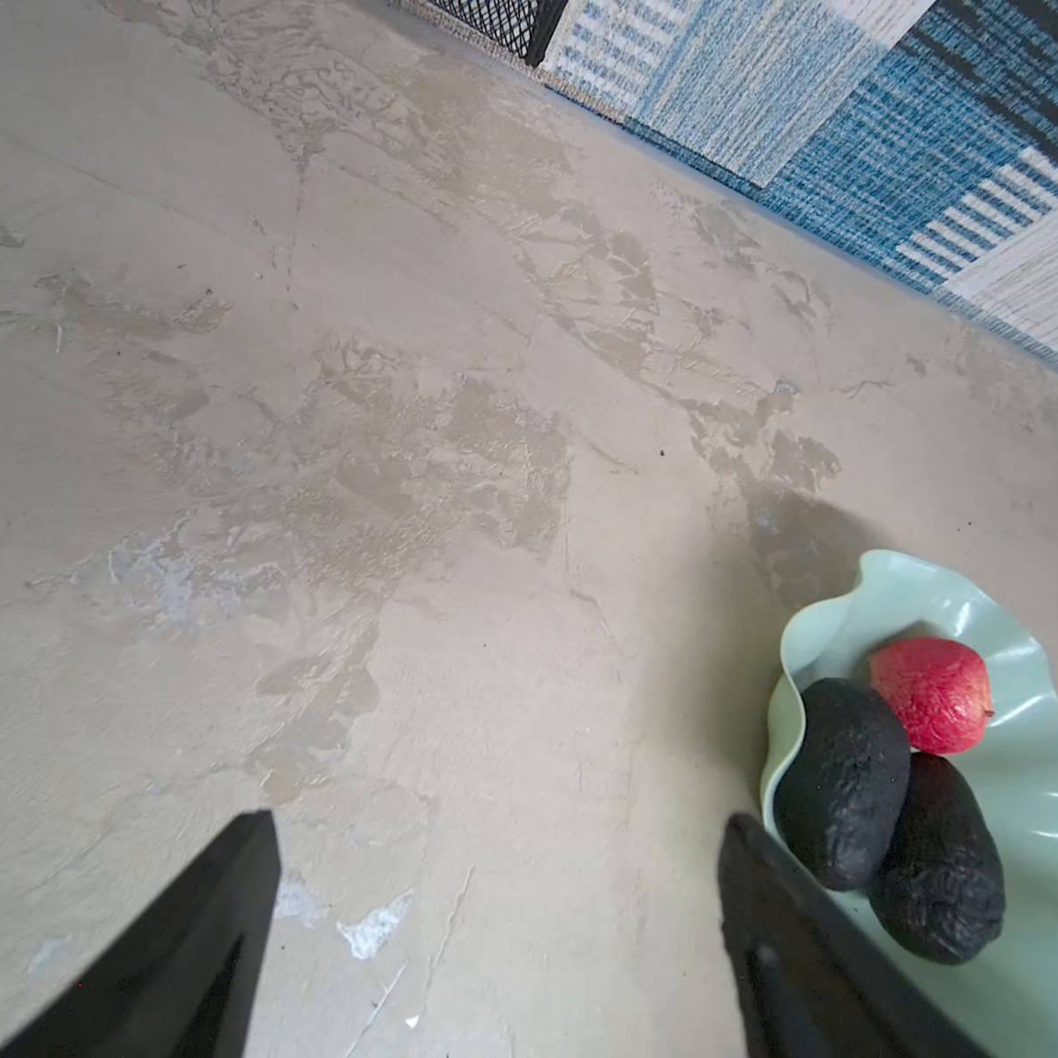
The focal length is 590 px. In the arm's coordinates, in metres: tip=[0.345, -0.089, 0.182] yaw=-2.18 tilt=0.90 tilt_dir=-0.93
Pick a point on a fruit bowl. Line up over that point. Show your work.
Fruit bowl: pixel (1034, 989)
Spot straight below the gripper: (331, 801)
Offset right in the picture ≈ 0.339 m
Offset up in the picture ≈ -0.086 m
Picture right, in the arm's axes = (cos(yaw), sin(yaw)) = (cos(-2.18), sin(-2.18)) = (-0.572, -0.820)
Picture up, in the arm's axes = (-sin(yaw), cos(yaw)) = (0.820, -0.572)
Move = offset right × picture right + offset up × picture up = 0.339 × (-0.572, -0.820) + (-0.086) × (0.820, -0.572) = (-0.264, -0.229) m
Target = tip + move = (0.345, -0.089) + (-0.264, -0.229) = (0.081, -0.318) m
Length of the move = √((-0.264)² + (-0.229)²) = 0.349 m
Already lined up (within 0.02 m)? 0.349 ≥ 0.02, so no
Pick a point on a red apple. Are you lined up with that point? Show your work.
Red apple: pixel (928, 674)
Spot straight below the gripper: (331, 801)
Offset right in the picture ≈ 0.290 m
Offset up in the picture ≈ 0.051 m
Picture right, in the arm's axes = (cos(yaw), sin(yaw)) = (cos(-2.18), sin(-2.18)) = (-0.572, -0.820)
Picture up, in the arm's axes = (-sin(yaw), cos(yaw)) = (0.820, -0.572)
Move = offset right × picture right + offset up × picture up = 0.290 × (-0.572, -0.820) + 0.051 × (0.820, -0.572) = (-0.124, -0.267) m
Target = tip + move = (0.345, -0.089) + (-0.124, -0.267) = (0.221, -0.356) m
Length of the move = √((-0.124)² + (-0.267)²) = 0.294 m
Lined up (within 0.02 m)? 0.294 ≥ 0.02, so no
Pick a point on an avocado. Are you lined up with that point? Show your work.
Avocado: pixel (935, 894)
Spot straight below the gripper: (331, 801)
Offset right in the picture ≈ 0.268 m
Offset up in the picture ≈ -0.042 m
Picture right, in the arm's axes = (cos(yaw), sin(yaw)) = (cos(-2.18), sin(-2.18)) = (-0.572, -0.820)
Picture up, in the arm's axes = (-sin(yaw), cos(yaw)) = (0.820, -0.572)
Move = offset right × picture right + offset up × picture up = 0.268 × (-0.572, -0.820) + (-0.042) × (0.820, -0.572) = (-0.188, -0.196) m
Target = tip + move = (0.345, -0.089) + (-0.188, -0.196) = (0.157, -0.285) m
Length of the move = √((-0.188)² + (-0.196)²) = 0.272 m
Lined up (within 0.02 m)? 0.272 ≥ 0.02, so no
